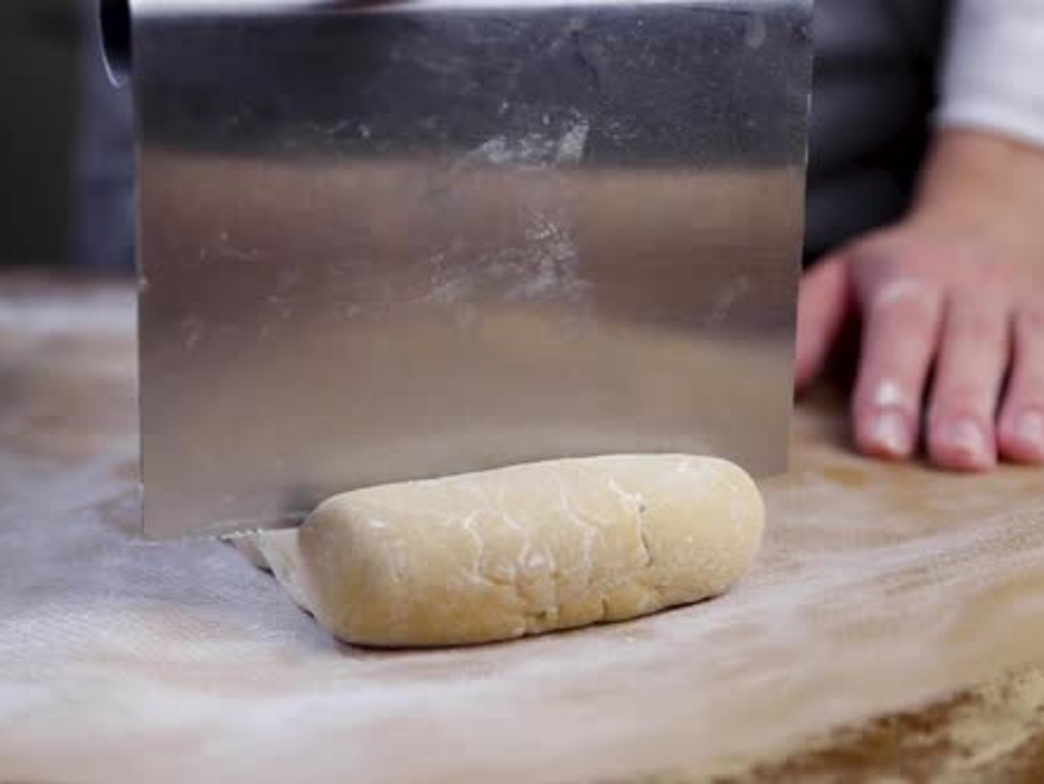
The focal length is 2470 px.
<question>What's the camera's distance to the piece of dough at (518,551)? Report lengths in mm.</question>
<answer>545mm</answer>
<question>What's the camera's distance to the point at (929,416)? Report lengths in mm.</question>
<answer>651mm</answer>
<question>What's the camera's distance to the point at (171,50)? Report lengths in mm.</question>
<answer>528mm</answer>
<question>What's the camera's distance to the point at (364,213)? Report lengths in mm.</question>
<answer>549mm</answer>
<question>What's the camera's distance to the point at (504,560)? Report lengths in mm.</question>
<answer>544mm</answer>
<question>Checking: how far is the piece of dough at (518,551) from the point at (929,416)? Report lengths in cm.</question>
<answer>15.7cm</answer>
